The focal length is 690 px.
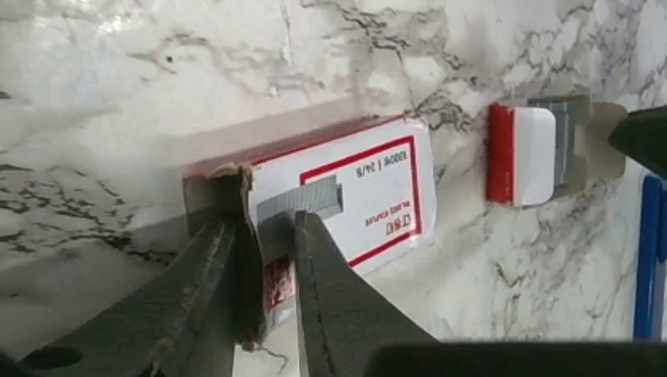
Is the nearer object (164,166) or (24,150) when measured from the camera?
(24,150)

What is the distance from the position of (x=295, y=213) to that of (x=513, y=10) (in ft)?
0.480

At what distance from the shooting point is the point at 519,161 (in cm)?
24.7

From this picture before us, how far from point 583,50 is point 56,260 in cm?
26.3

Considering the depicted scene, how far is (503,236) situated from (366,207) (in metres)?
0.117

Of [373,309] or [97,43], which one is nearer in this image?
[373,309]

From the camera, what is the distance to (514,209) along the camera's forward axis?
275mm

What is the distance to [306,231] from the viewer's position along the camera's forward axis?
0.131 m

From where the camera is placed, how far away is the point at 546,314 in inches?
12.31

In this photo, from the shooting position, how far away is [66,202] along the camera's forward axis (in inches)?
4.83

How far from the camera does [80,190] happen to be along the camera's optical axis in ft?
0.409

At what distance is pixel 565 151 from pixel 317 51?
14.4 cm

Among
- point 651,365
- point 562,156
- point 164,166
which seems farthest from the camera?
point 562,156

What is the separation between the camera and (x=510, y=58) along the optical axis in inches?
10.11

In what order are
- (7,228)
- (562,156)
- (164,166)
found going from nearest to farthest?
(7,228), (164,166), (562,156)

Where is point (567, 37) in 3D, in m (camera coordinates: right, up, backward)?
(0.101, 0.066, -0.299)

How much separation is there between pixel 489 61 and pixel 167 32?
0.464ft

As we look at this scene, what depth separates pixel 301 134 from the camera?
0.170 metres

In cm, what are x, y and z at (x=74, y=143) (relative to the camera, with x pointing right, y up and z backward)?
(-4.7, 0.8, -12.2)

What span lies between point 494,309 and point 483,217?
0.132 ft

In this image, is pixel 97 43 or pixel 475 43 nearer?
pixel 97 43

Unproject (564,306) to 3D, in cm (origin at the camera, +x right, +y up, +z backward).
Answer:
(10.6, -5.4, -32.8)

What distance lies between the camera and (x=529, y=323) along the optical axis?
0.298 m
